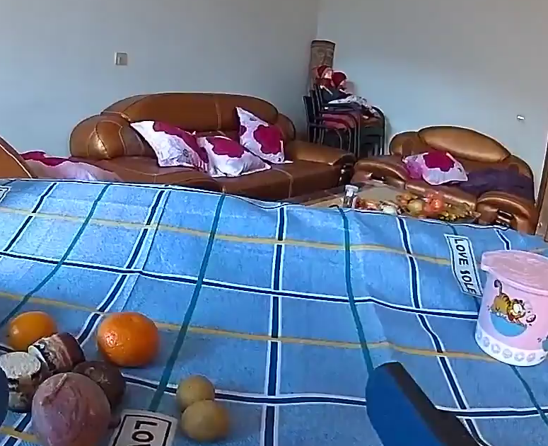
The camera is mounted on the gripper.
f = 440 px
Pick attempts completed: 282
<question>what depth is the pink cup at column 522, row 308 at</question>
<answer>0.3 meters.</answer>
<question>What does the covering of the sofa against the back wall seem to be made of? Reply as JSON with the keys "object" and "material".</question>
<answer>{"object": "sofa", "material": "leather or imitation leather"}</answer>
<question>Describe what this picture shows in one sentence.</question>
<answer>A blue checked tablecloth holds some fruit and a pink lidded container, with brown sofas and flower-patterned cushions in the room behind.</answer>
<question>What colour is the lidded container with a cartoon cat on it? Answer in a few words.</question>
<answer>Mostly pink</answer>
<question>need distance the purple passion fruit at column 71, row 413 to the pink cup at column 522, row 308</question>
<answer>0.4 meters.</answer>
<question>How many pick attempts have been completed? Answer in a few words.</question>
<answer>282 pick attempts</answer>
